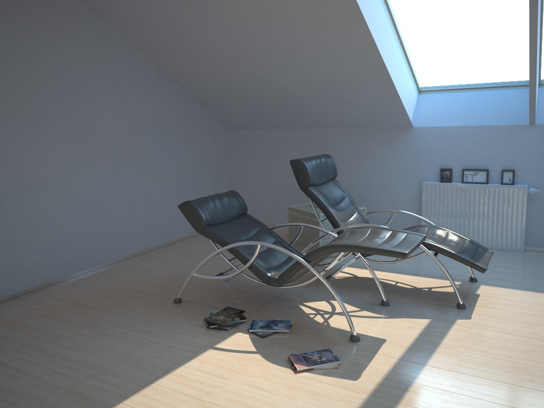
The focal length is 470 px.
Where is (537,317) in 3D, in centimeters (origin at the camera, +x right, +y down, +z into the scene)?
(214, 92, 380)

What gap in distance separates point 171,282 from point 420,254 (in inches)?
98.7

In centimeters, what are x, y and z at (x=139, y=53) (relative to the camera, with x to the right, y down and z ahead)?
(-163, -185, 580)

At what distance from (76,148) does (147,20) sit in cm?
158

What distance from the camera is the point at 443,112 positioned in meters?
6.02

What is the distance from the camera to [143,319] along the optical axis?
3.99 metres

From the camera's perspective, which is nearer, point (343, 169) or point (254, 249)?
point (254, 249)

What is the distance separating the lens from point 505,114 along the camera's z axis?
18.5 feet

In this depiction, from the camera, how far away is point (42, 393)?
9.56ft

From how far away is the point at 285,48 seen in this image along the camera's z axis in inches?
198

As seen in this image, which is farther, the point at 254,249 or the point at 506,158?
the point at 506,158

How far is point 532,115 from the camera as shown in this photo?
5.27 meters

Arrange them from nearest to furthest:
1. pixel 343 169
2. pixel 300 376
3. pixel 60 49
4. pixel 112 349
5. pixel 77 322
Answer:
pixel 300 376 → pixel 112 349 → pixel 77 322 → pixel 60 49 → pixel 343 169

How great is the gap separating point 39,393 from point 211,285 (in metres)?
2.07

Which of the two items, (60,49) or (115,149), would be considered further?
(115,149)

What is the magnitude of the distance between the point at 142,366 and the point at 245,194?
4.63 m

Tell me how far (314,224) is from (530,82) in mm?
2745

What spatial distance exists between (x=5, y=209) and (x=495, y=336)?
14.4 ft

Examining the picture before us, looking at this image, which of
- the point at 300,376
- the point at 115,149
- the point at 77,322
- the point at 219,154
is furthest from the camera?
the point at 219,154

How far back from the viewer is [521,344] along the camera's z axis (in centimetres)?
336

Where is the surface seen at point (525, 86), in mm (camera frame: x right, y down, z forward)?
(3050, -1408, 5665)

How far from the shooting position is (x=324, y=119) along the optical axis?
21.3 ft

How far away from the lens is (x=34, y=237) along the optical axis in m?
4.74
